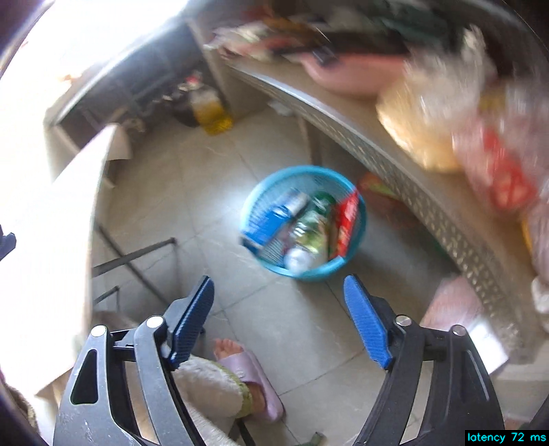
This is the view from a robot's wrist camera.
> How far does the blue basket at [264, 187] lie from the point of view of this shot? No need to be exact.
About 45 centimetres.
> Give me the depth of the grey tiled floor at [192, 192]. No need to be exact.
About 83 centimetres.
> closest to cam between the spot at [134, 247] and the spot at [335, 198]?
The spot at [335, 198].
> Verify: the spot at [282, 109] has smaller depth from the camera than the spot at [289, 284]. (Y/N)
N.
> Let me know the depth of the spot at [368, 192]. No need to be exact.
About 57 centimetres.
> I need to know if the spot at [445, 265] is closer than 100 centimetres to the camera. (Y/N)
Y.
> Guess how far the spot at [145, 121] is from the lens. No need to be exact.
About 119 centimetres.
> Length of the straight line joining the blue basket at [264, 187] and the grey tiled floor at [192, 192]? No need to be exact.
About 51 centimetres.
